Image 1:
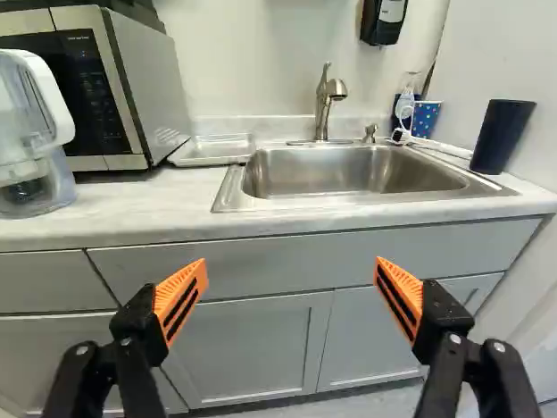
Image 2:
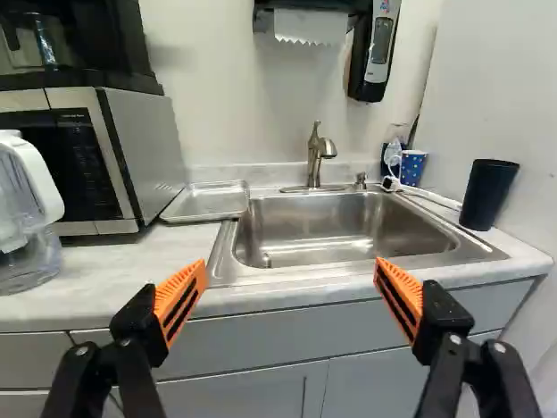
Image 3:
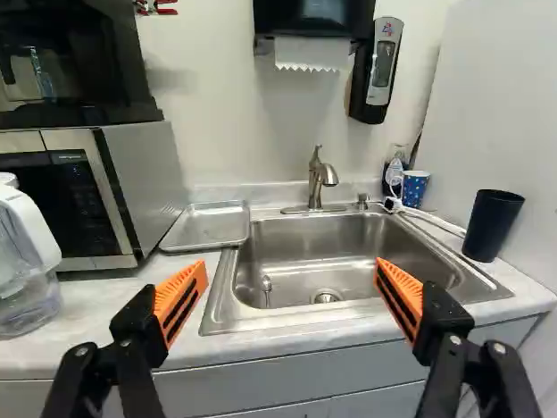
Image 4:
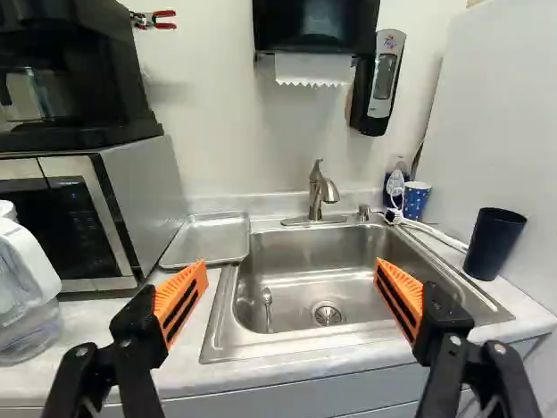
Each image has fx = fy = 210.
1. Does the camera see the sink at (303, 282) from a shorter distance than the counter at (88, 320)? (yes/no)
No.
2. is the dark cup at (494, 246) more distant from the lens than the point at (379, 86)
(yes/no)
No.
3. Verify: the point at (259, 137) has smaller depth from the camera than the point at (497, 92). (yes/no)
No.
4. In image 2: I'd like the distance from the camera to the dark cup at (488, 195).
Approx. 476 millimetres.
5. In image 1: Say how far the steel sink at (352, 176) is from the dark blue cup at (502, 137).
Approx. 432 millimetres.
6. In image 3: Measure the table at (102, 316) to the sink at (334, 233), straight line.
Approx. 687 millimetres.
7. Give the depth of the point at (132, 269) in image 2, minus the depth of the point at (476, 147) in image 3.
-149 millimetres.
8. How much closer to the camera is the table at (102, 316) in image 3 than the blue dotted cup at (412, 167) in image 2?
358 millimetres.
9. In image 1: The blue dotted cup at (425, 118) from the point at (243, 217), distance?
Approx. 757 millimetres.
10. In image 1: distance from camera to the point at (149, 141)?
Approx. 510 millimetres.
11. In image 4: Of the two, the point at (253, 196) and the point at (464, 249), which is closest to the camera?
The point at (464, 249).
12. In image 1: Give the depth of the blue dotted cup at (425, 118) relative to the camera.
Approx. 730 millimetres.
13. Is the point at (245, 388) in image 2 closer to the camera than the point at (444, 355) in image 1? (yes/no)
No.
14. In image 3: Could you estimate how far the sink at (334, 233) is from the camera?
Approx. 807 millimetres.
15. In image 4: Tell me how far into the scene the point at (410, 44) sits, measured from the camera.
Approx. 700 millimetres.
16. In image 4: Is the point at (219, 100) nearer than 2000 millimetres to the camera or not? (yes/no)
Yes.
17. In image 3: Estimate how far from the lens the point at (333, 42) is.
Approx. 561 millimetres.
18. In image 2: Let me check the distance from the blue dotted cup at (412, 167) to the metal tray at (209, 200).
Approx. 746 millimetres.
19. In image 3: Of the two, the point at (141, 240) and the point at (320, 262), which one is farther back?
The point at (320, 262).
